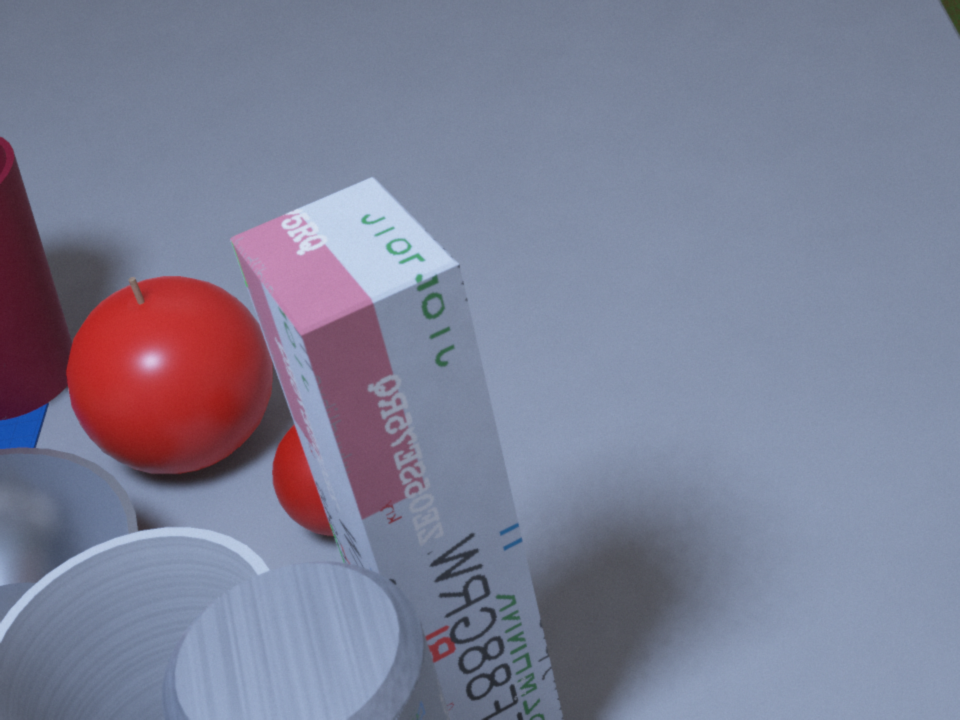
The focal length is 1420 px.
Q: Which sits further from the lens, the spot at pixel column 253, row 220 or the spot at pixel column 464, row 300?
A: the spot at pixel column 253, row 220
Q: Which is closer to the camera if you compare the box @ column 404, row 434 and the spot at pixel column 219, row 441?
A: the box @ column 404, row 434
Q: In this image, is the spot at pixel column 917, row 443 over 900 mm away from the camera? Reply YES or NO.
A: NO
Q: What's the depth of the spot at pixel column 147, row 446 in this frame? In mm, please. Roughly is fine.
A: roughly 493 mm
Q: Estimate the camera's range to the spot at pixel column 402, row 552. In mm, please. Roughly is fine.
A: roughly 330 mm
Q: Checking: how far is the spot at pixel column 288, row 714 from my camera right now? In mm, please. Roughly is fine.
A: roughly 266 mm
